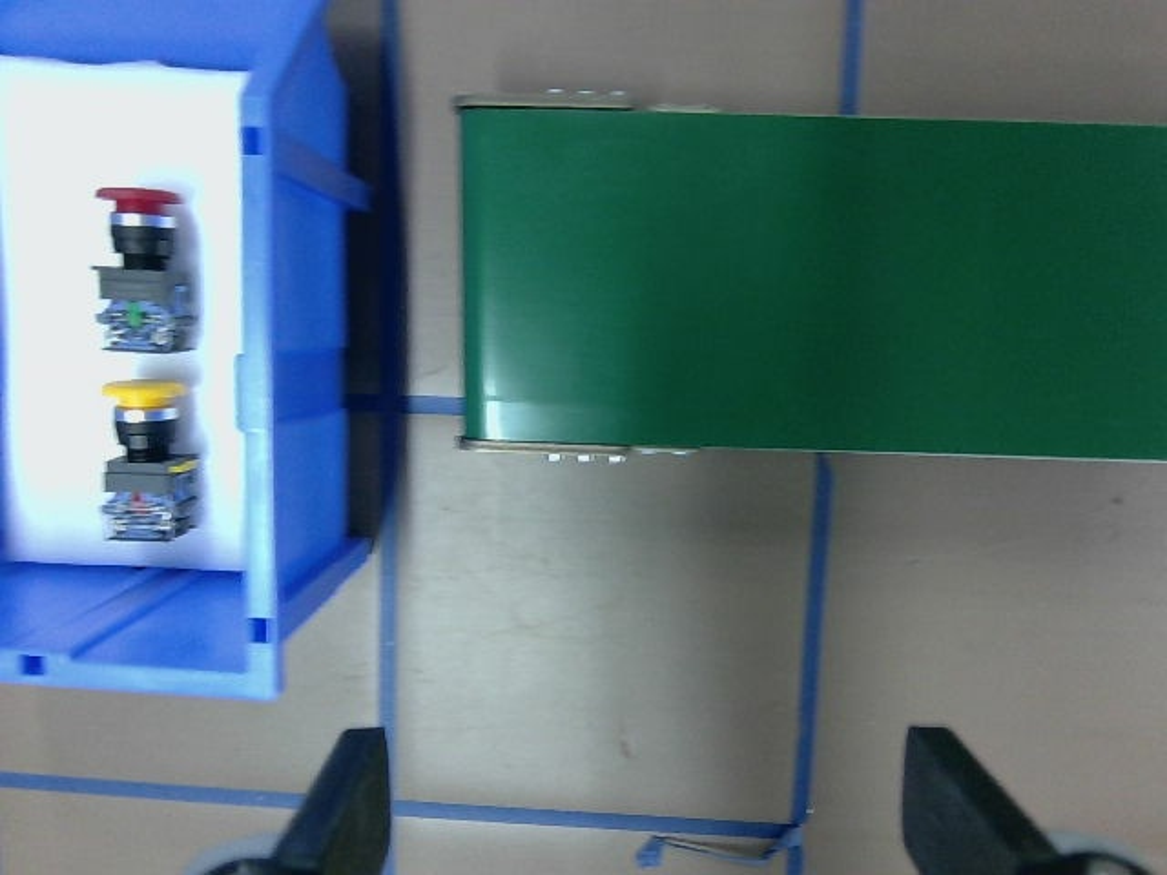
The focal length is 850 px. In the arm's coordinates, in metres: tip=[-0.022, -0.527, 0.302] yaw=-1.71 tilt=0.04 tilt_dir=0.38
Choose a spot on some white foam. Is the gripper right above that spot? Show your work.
White foam: at (82, 128)
Spot straight below the gripper: (626, 500)
Gap right in the picture ≈ -0.267 m
Gap up in the picture ≈ 0.199 m
Picture right, in the arm's axes = (cos(yaw), sin(yaw)) = (cos(-1.71), sin(-1.71)) = (-0.139, -0.990)
Picture up, in the arm's axes = (-sin(yaw), cos(yaw)) = (0.990, -0.139)
Move = gap right * picture right + gap up * picture up = -0.267 * (-0.139, -0.990) + 0.199 * (0.990, -0.139) = (0.234, 0.237) m
New position = tip + move = (-0.022, -0.527) + (0.234, 0.237) = (0.212, -0.290) m
Distance to move = sqrt(0.234^2 + 0.237^2) = 0.333 m
Lined up (within 0.02 m)? 0.333 >= 0.02, so no
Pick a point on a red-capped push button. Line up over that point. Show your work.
Red-capped push button: at (148, 201)
Spot straight below the gripper: (626, 500)
Gap right in the picture ≈ -0.221 m
Gap up in the picture ≈ 0.157 m
Picture right, in the arm's axes = (cos(yaw), sin(yaw)) = (cos(-1.71), sin(-1.71)) = (-0.139, -0.990)
Picture up, in the arm's axes = (-sin(yaw), cos(yaw)) = (0.990, -0.139)
Move = gap right * picture right + gap up * picture up = -0.221 * (-0.139, -0.990) + 0.157 * (0.990, -0.139) = (0.186, 0.197) m
New position = tip + move = (-0.022, -0.527) + (0.186, 0.197) = (0.164, -0.330) m
Distance to move = sqrt(0.186^2 + 0.197^2) = 0.271 m
Already lined up (within 0.02 m)? 0.271 >= 0.02, so no
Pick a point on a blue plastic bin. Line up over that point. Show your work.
Blue plastic bin: at (99, 627)
Spot straight below the gripper: (626, 500)
Gap right in the picture ≈ -0.233 m
Gap up in the picture ≈ -0.035 m
Picture right, in the arm's axes = (cos(yaw), sin(yaw)) = (cos(-1.71), sin(-1.71)) = (-0.139, -0.990)
Picture up, in the arm's axes = (-sin(yaw), cos(yaw)) = (0.990, -0.139)
Move = gap right * picture right + gap up * picture up = -0.233 * (-0.139, -0.990) + (-0.035) * (0.990, -0.139) = (-0.002, 0.236) m
New position = tip + move = (-0.022, -0.527) + (-0.002, 0.236) = (-0.024, -0.291) m
Distance to move = sqrt((-0.002)^2 + 0.236^2) = 0.236 m
Already lined up (within 0.02 m)? 0.236 >= 0.02, so no
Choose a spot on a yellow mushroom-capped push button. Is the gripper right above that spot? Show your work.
Yellow mushroom-capped push button: at (132, 392)
Spot straight below the gripper: (626, 500)
Gap right in the picture ≈ -0.236 m
Gap up in the picture ≈ 0.067 m
Picture right, in the arm's axes = (cos(yaw), sin(yaw)) = (cos(-1.71), sin(-1.71)) = (-0.139, -0.990)
Picture up, in the arm's axes = (-sin(yaw), cos(yaw)) = (0.990, -0.139)
Move = gap right * picture right + gap up * picture up = -0.236 * (-0.139, -0.990) + 0.067 * (0.990, -0.139) = (0.099, 0.224) m
New position = tip + move = (-0.022, -0.527) + (0.099, 0.224) = (0.077, -0.303) m
Distance to move = sqrt(0.099^2 + 0.224^2) = 0.245 m
Lined up (within 0.02 m)? 0.245 >= 0.02, so no
